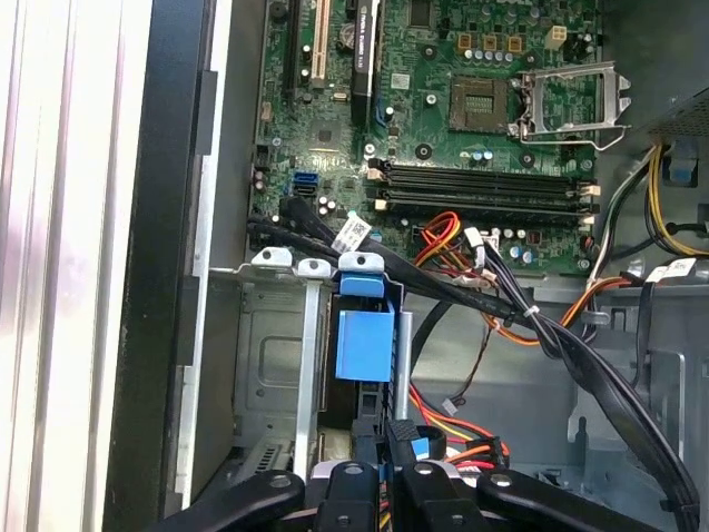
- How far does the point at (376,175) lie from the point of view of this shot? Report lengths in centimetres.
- I'd estimate 29.6 cm.
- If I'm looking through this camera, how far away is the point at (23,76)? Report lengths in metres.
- 0.333 m from the camera.
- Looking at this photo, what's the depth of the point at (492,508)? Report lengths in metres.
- 0.105 m or so.
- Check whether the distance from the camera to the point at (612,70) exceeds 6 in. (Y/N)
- Y.
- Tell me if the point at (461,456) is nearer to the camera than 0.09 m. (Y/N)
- N.
